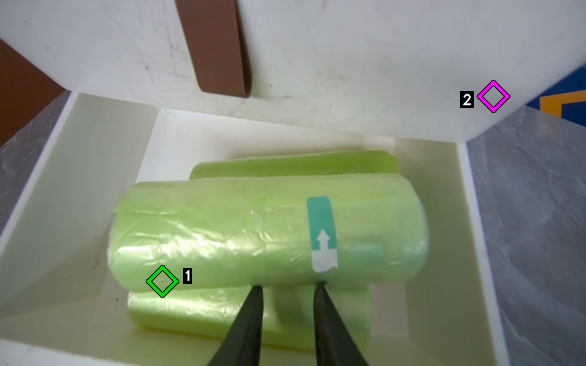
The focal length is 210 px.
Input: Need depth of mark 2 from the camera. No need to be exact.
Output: 82 millimetres
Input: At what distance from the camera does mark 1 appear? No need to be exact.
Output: 91 millimetres
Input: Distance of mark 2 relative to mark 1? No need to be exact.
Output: 157 millimetres
